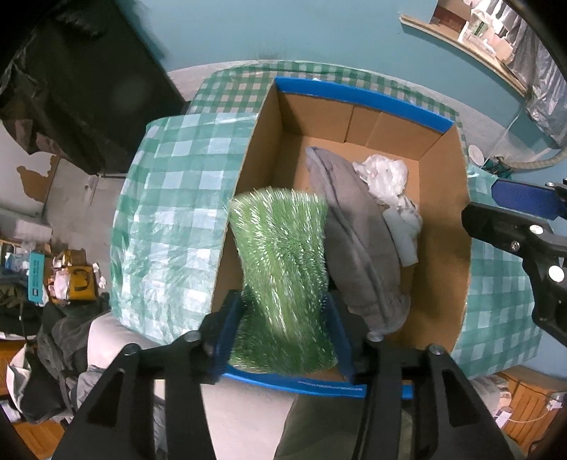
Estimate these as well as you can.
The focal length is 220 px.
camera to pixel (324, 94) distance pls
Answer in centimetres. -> 20.4 centimetres
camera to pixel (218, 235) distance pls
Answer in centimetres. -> 28.3 centimetres
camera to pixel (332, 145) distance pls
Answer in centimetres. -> 28.9 centimetres
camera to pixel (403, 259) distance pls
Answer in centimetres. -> 21.8 centimetres
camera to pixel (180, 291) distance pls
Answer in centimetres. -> 27.5 centimetres
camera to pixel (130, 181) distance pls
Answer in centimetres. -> 30.0 centimetres
